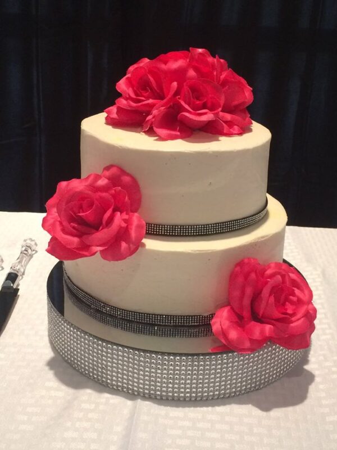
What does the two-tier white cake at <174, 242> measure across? About 26.9 cm
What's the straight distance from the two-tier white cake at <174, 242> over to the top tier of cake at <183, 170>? About 8.3 cm
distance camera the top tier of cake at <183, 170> About 88.8 cm
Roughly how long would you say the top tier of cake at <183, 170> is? About 21.4 cm
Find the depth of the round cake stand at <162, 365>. About 89.7 cm
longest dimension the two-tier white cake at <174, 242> About 39.1 cm
